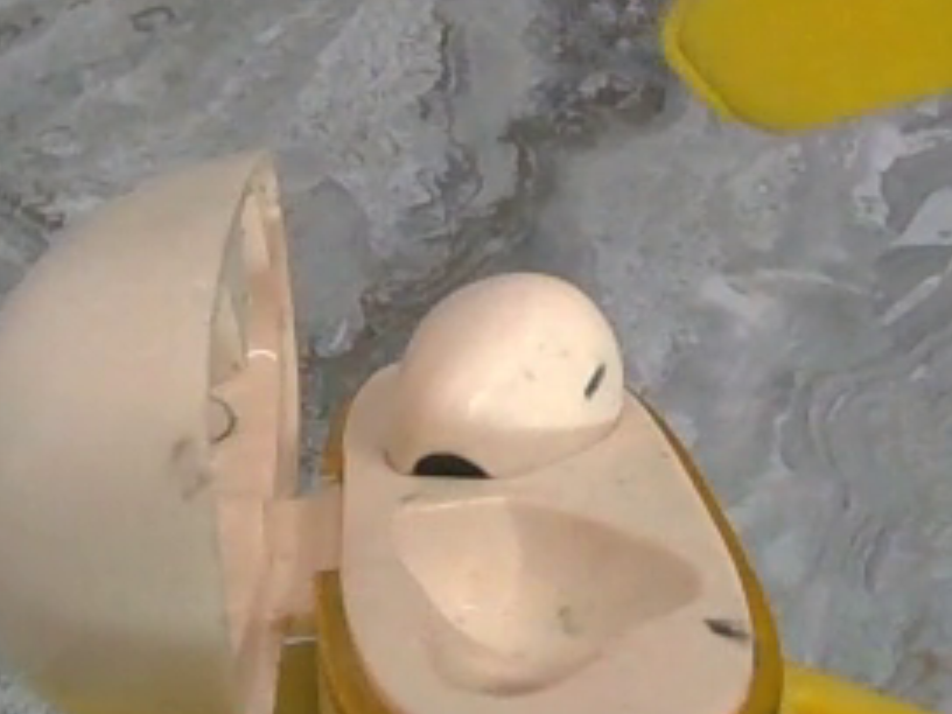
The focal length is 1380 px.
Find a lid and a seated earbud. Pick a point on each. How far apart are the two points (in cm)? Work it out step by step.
Lid: at (127, 411), depth ≈ 6.1 cm
Seated earbud: at (509, 376), depth ≈ 7.5 cm
Offset across the image ≈ 1.7 cm
Depth offset = 7.5 - 6.1 = 1.4 cm
Straight-line distance = sqrt(offset across the image^2 + depth offset^2) = sqrt(1.7^2 + 1.4^2) = 2.2 cm
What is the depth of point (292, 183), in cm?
35.5
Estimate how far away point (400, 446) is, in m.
0.075
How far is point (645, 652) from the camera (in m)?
0.062
